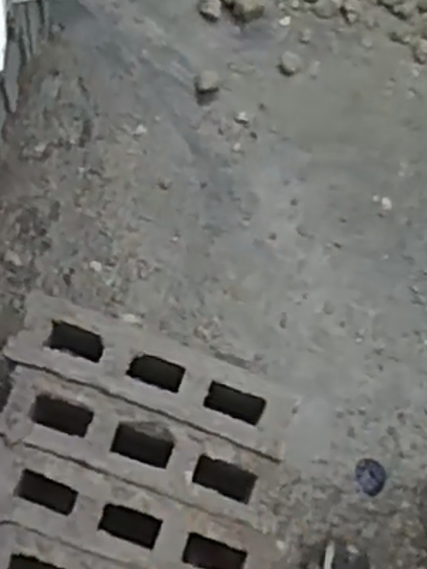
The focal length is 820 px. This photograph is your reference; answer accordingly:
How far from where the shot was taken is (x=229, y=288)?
145.5 cm

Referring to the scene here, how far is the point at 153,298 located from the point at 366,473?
1.547 feet

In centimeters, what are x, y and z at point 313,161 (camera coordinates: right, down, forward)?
(19.0, -23.6, 158.0)

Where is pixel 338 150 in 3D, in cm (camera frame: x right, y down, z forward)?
(24.1, -26.0, 159.8)

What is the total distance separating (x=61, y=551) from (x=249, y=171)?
794mm

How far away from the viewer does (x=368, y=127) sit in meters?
1.627

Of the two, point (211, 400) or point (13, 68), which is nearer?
point (211, 400)

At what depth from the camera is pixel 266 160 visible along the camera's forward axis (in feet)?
5.103

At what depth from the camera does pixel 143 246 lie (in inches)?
57.78

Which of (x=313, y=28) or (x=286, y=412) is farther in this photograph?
(x=313, y=28)

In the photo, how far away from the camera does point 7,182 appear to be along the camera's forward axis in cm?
145.5

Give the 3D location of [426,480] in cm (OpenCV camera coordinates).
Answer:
(35.6, 33.1, 139.4)

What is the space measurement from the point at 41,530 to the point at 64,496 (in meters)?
0.053

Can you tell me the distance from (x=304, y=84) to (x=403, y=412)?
0.664 metres

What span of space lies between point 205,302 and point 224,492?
0.435 metres

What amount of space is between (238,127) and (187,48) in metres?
0.200

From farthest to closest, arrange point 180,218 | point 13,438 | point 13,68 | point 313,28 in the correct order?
point 313,28, point 180,218, point 13,68, point 13,438

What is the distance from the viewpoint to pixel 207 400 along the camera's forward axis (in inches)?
44.14

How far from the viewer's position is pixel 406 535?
4.528ft

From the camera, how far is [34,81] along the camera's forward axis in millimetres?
1554

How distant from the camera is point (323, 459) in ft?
4.569

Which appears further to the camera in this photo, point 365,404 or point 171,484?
point 365,404

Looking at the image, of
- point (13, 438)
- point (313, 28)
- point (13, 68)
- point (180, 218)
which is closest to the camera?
point (13, 438)
